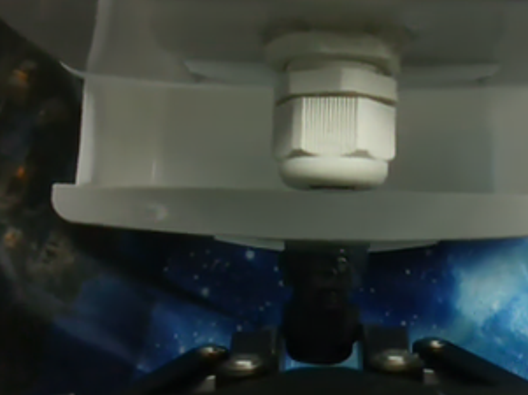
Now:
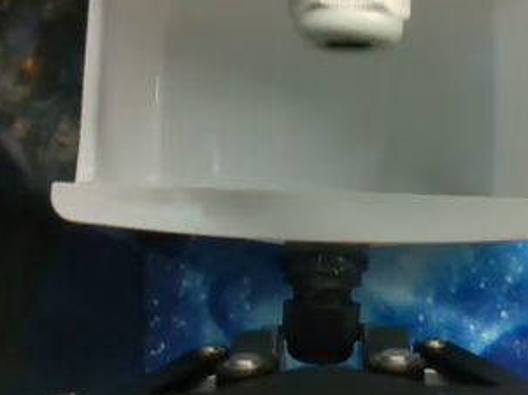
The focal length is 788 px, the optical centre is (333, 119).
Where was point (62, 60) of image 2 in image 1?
[53, 167]
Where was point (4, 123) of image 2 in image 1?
out of view
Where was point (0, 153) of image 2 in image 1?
out of view
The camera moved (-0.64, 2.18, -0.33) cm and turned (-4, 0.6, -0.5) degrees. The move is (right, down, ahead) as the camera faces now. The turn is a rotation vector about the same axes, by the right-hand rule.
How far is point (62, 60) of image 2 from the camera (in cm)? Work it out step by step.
Match in image 1: (53, 167)
Lens distortion: small
Without the rotation = (53, 167) rotated by (4, -0.6, 0.5) degrees = (44, 110)
Disparity in y = 110 - 60 = 50 px
Pixels from centre = 110 - 119 = -9 px
Depth = (focal length * move down - pixels from centre * move ahead) / disparity = (788 * 2.18 - (-9) * (-0.33)) / 50 = (1717.84 - 2.97) / 50 = 1714.87 / 50 = 34.3 cm
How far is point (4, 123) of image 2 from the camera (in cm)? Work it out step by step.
Match in image 1: out of view, so can't triangulate
Estimated depth ≈ 34.2 cm
